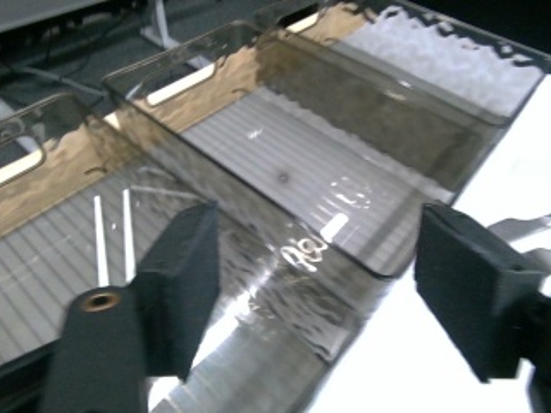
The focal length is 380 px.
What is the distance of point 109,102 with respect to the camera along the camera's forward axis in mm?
301

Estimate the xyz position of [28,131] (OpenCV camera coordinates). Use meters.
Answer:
(-0.175, -0.053, 0.268)

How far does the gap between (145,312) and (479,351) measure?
0.065 meters

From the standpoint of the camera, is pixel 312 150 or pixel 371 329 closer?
pixel 371 329

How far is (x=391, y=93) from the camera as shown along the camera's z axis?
302 millimetres

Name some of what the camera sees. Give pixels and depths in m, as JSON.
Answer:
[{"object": "chopsticks", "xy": [102, 238], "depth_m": 0.285}]

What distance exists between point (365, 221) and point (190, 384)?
0.179m

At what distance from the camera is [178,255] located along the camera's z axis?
0.074 meters

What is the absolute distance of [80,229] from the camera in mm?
290

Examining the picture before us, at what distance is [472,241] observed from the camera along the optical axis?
75 millimetres

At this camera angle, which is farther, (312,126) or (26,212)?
(312,126)

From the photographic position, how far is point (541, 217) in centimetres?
31.8

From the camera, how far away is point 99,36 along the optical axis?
1.747m

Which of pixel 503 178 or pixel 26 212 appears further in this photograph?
pixel 503 178

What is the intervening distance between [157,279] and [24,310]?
0.782 feet

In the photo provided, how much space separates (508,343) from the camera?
6.8 centimetres

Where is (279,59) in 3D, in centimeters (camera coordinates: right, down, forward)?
(0.4, -14.4, 36.4)

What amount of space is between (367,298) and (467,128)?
0.535ft
